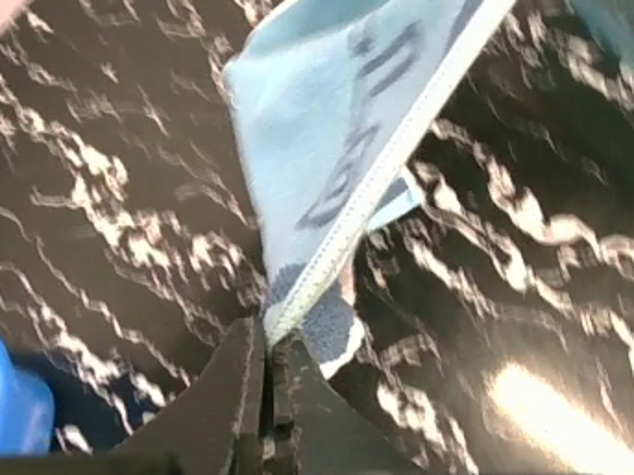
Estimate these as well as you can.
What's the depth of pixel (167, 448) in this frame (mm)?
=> 80 mm
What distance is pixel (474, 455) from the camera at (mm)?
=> 512 mm
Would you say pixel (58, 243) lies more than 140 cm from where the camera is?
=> no
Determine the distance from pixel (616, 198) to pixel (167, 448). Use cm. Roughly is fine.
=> 52 cm
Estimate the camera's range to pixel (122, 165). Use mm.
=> 624 mm
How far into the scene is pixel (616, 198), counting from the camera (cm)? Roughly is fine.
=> 54 cm
